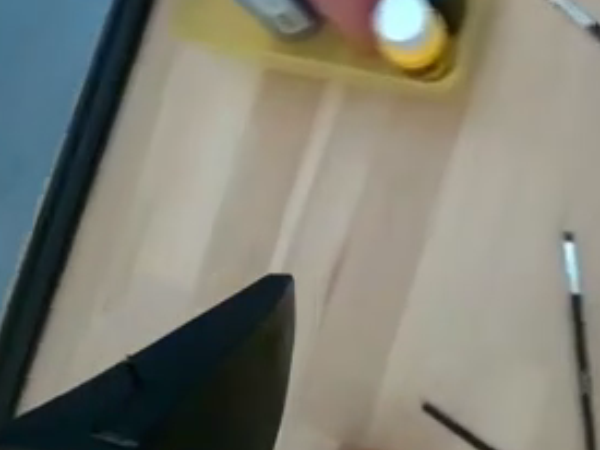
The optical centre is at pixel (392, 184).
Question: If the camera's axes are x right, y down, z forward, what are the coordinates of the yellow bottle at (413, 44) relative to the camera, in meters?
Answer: (0.011, -0.072, 0.365)

